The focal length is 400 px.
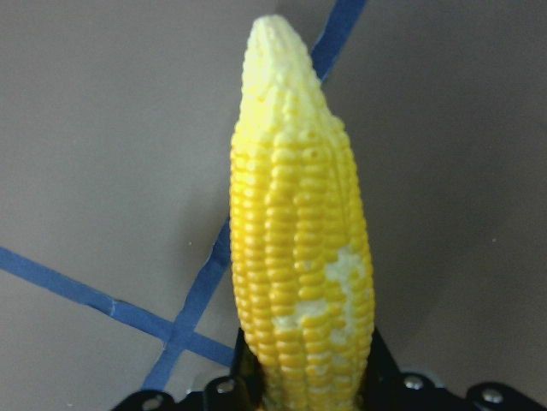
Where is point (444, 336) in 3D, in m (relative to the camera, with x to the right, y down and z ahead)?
(0.078, 0.060, 0.183)

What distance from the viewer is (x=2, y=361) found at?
7.22 inches

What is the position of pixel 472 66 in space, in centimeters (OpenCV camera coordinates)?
(7.6, -5.5, 15.4)

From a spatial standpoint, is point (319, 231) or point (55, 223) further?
point (55, 223)

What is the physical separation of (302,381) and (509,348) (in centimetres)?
12.0

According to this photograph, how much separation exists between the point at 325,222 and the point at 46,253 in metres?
0.13

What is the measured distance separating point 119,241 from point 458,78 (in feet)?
0.50

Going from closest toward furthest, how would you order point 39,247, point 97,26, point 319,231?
point 319,231 < point 97,26 < point 39,247

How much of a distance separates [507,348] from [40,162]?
222 mm

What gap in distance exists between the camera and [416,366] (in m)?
0.19

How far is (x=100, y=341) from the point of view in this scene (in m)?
0.18

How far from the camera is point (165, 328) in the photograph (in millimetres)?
180

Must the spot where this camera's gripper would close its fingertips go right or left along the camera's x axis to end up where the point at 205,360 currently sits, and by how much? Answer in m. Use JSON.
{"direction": "left", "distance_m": 0.045}

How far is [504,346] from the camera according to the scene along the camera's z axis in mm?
185

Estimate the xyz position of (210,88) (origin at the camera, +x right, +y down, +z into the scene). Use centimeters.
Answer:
(-2.5, -4.6, 15.5)

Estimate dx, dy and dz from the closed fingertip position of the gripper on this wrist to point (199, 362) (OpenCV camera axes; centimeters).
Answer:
(-4.8, 1.5, 2.5)

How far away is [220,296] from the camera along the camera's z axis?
177 mm

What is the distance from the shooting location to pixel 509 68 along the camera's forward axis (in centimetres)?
15.4

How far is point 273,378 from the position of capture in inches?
4.89

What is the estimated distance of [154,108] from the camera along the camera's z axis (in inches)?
6.15

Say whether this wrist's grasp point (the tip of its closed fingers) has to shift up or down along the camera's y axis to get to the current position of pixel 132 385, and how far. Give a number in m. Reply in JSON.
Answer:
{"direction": "down", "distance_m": 0.027}

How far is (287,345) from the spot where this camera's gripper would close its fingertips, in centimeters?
4.5

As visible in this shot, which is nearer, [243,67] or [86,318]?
[243,67]

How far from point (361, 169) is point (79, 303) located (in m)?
0.14

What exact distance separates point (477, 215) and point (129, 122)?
149 mm

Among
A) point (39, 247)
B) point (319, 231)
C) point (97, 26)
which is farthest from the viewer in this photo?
point (39, 247)
